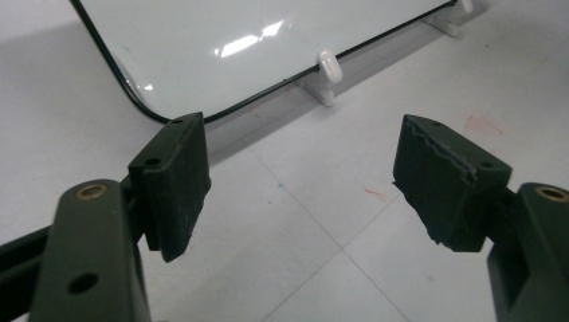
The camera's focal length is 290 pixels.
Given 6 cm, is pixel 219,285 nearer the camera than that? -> No.
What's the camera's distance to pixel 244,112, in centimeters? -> 20.6 cm.
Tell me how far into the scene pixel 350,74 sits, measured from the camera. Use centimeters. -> 23.8 cm.
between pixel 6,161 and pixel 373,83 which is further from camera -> Pixel 373,83.
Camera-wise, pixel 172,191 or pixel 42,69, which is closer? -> Pixel 172,191.
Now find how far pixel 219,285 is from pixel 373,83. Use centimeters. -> 18.6 cm.
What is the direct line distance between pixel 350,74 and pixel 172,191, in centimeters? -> 19.9 cm.
